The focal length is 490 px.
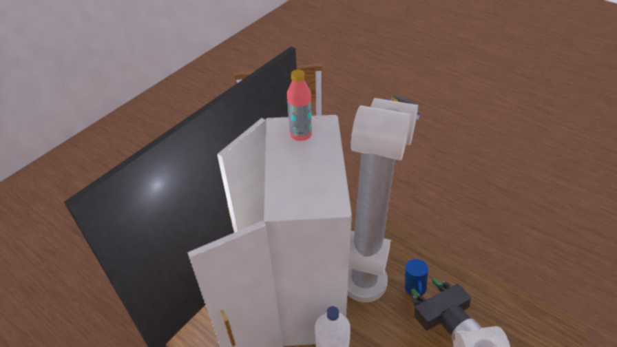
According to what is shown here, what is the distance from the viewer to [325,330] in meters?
1.18

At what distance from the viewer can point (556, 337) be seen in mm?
1423

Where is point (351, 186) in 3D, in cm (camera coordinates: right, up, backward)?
(25.8, -8.1, -292.7)

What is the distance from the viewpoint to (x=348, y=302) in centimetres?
152.0

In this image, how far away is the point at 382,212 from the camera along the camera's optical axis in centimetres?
128.5

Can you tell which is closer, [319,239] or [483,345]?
[319,239]

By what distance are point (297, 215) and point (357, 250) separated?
43.4cm

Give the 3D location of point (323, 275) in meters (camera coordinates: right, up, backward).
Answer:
(0.037, -0.244, -1.171)

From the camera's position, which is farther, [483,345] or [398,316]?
[398,316]

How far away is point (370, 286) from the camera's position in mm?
1510

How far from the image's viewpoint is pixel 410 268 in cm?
144.6

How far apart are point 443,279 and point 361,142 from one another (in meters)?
0.68

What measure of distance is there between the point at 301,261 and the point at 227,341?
0.31 meters

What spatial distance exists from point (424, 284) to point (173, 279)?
779 mm

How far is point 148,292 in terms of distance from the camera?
4.823ft

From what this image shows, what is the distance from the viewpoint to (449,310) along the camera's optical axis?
4.377 ft

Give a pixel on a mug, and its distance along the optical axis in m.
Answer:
(416,276), 1.423 m

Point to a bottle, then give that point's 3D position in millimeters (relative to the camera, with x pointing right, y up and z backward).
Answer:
[299,107], at (-20, 151, -1121)

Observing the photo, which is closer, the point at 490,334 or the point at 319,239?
the point at 319,239
